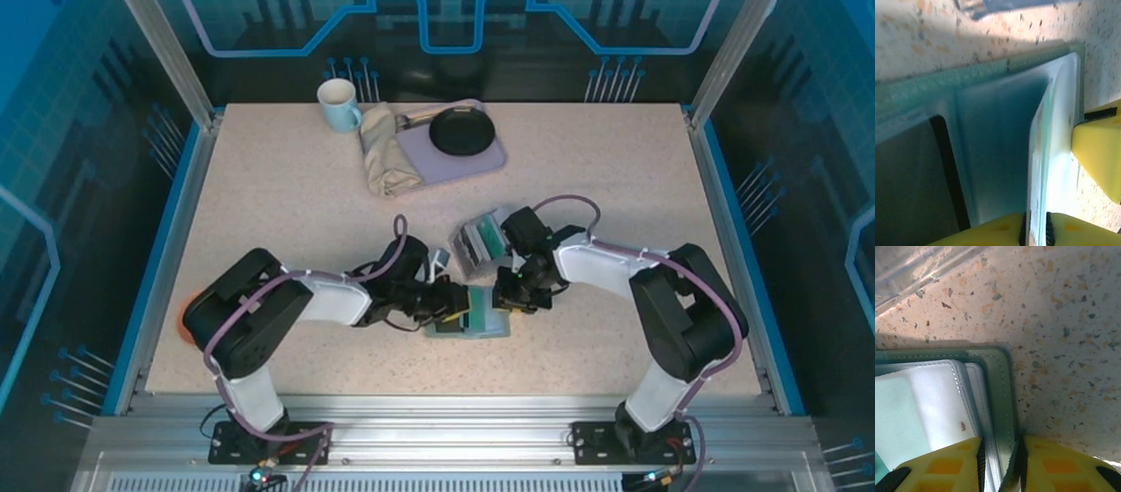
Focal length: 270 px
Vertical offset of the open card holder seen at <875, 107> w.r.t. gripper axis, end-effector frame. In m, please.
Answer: 0.048 metres up
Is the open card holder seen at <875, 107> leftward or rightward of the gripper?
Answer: left
